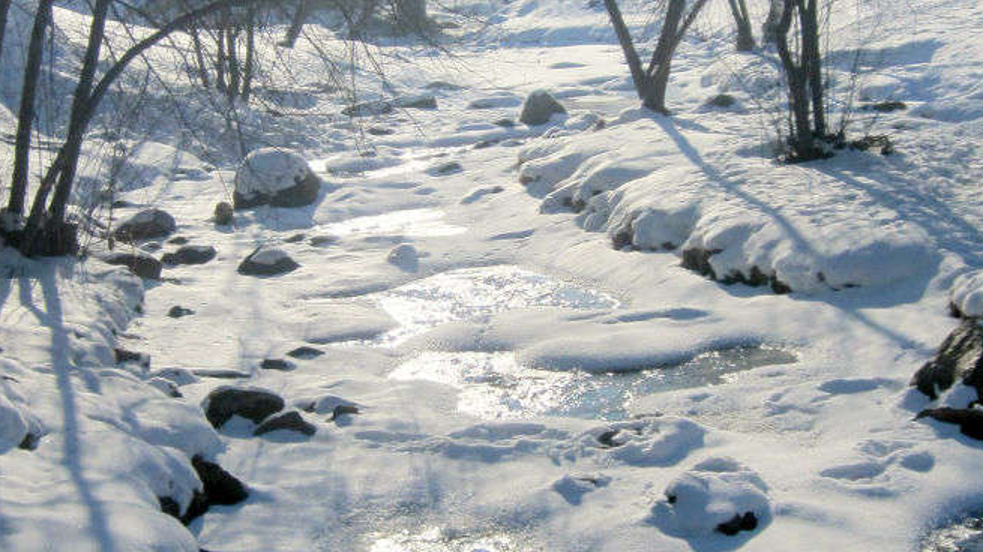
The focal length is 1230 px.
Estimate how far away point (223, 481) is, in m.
6.496
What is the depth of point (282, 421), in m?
7.467
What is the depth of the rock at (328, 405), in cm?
780.5
